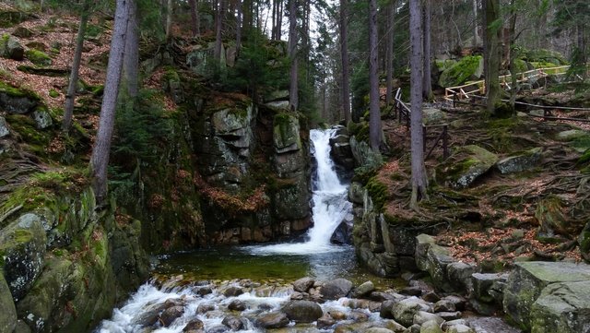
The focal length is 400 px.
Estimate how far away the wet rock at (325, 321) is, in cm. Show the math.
Endpoints: (318, 328), (331, 316)
Physical size: about 31.7 cm
Apparent size = sqrt((331 - 318)^2 + (328 - 316)^2) = 18 px
Distance = focal length * physical size / apparent size = 400 * 31.7 / 18 = 704.4 cm
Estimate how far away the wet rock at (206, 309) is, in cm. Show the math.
Endpoints: (196, 309), (214, 308)
Physical size: about 36.9 cm
Apparent size = sqrt((214 - 196)^2 + (309 - 308)^2) = 18 px
Distance = focal length * physical size / apparent size = 400 * 36.9 / 18 = 820.0 cm
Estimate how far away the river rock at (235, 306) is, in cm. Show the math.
Endpoints: (228, 304), (246, 307)
Physical size: about 37.3 cm
Apparent size = sqrt((246 - 228)^2 + (307 - 304)^2) = 18 px
Distance = focal length * physical size / apparent size = 400 * 37.3 / 18 = 828.9 cm
